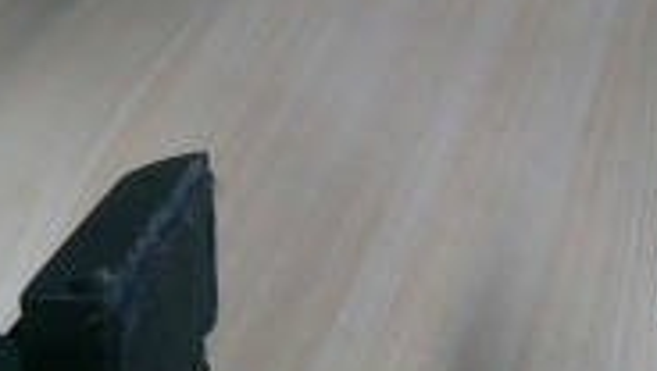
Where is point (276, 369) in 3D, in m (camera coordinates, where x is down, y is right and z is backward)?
(0.041, -0.011, -0.174)

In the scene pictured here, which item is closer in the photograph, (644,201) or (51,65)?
(644,201)

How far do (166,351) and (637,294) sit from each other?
13.0 cm

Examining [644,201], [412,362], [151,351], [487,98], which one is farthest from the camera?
[487,98]

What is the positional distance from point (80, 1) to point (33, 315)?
0.646ft

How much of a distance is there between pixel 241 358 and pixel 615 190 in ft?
0.338

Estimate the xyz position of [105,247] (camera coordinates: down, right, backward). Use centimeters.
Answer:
(0.6, -2.3, -8.1)

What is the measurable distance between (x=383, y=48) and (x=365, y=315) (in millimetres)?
88

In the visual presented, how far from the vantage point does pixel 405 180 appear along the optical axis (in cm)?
20.2

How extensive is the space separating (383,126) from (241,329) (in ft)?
0.226

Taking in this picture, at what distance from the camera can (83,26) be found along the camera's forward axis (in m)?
0.242

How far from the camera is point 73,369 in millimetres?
73

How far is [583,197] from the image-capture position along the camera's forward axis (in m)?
0.196

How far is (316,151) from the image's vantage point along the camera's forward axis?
0.209 m

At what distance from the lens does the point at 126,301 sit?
7.5 cm

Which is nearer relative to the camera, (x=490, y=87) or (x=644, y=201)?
(x=644, y=201)

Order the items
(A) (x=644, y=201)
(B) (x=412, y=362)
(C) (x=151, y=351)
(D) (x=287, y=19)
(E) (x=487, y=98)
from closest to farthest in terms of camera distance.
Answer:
1. (C) (x=151, y=351)
2. (B) (x=412, y=362)
3. (A) (x=644, y=201)
4. (E) (x=487, y=98)
5. (D) (x=287, y=19)

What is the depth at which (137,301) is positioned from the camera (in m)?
0.077

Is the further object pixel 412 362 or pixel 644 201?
pixel 644 201

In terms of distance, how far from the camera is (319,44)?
0.233 metres

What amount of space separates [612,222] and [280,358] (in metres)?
0.088

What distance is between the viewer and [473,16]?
23.7 centimetres

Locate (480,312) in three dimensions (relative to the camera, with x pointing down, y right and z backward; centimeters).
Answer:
(2.9, 3.5, -17.9)
